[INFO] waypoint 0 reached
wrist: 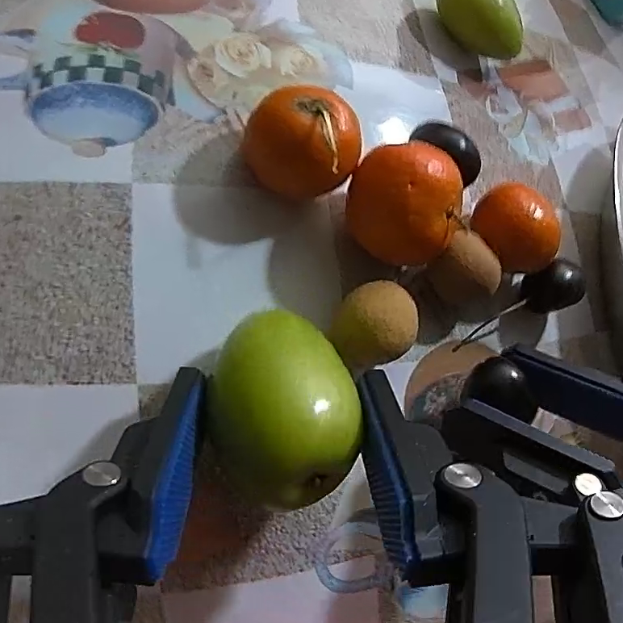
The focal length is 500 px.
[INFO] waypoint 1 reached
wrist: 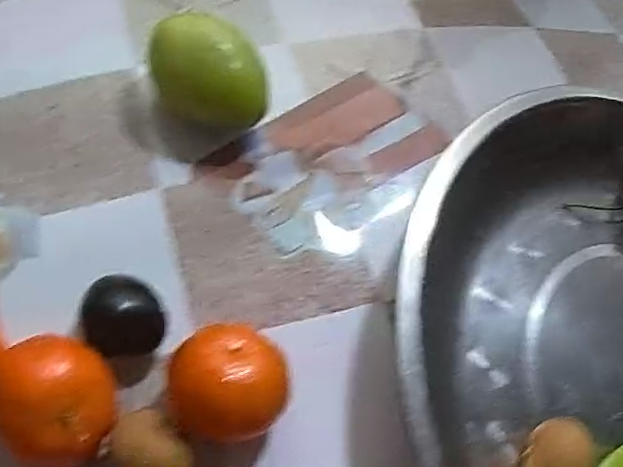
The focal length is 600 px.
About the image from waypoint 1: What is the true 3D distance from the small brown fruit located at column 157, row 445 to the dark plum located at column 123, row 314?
around 0.041 m
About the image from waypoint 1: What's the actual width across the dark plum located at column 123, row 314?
around 0.028 m
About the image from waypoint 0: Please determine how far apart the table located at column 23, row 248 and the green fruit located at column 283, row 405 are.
around 0.090 m
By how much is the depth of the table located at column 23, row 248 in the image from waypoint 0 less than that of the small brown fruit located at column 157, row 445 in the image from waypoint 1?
0.034 m
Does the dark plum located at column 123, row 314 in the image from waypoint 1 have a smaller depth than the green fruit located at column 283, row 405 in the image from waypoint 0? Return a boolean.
false
